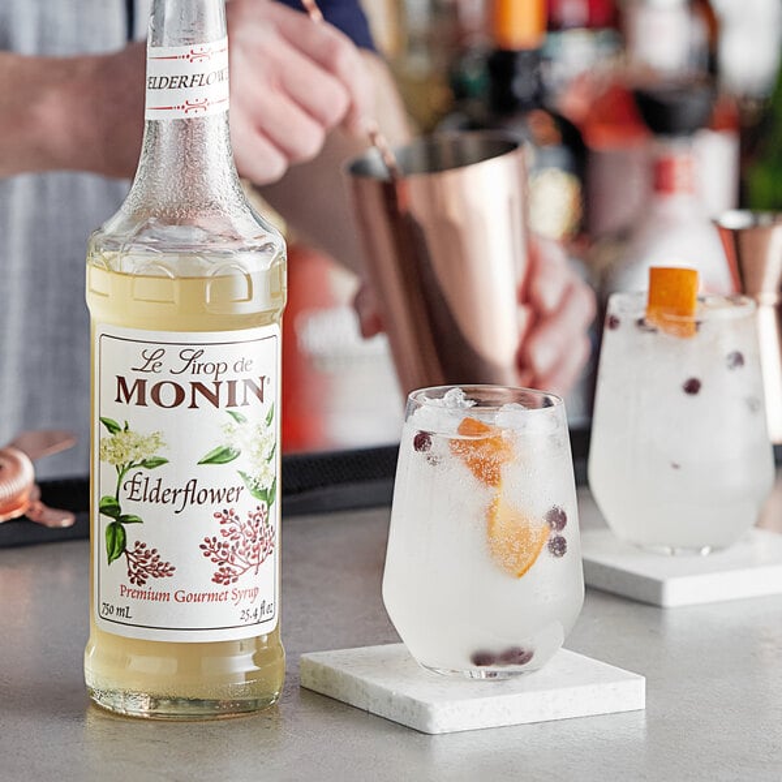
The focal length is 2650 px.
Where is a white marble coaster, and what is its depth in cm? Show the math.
Pixel: (468, 696)
Edges: (301, 680), (645, 696)
Size in the image = sqrt((645 - 301)^2 + (696 - 680)^2) = 344 px
Actual size: about 13.4 cm
Depth = focal length * actual size / size in the image = 2650 * 13.4 / 344 = 103.2 cm
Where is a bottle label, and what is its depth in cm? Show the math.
Pixel: (185, 484)
Edges: (185, 333), (185, 640)
Size in the image = 640 - 333 = 307 px
Actual size: about 11.6 cm
Depth = focal length * actual size / size in the image = 2650 * 11.6 / 307 = 100.1 cm
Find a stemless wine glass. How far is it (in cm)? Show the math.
Pixel: (482, 532)
Edges: (482, 678), (485, 386)
Size in the image = sqrt((485 - 482)^2 + (678 - 386)^2) = 292 px
Actual size: about 11.2 cm
Depth = focal length * actual size / size in the image = 2650 * 11.2 / 292 = 101.6 cm
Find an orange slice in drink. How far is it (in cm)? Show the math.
Pixel: (514, 537)
Edges: (498, 495), (525, 571)
Size in the image = sqrt((525 - 498)^2 + (571 - 495)^2) = 81 px
Actual size: about 3.1 cm
Depth = focal length * actual size / size in the image = 2650 * 3.1 / 81 = 101.4 cm
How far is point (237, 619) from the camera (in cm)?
100.7
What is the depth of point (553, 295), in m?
1.501
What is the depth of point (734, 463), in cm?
121.2
